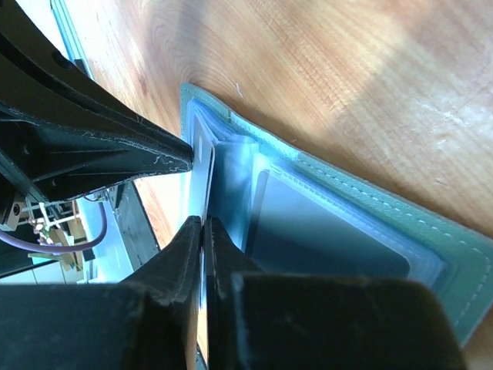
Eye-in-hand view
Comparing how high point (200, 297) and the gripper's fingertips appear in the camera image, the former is lower.
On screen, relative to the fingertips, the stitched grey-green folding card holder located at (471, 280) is lower.
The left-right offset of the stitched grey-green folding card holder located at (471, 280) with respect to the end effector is 6.7 cm to the right.
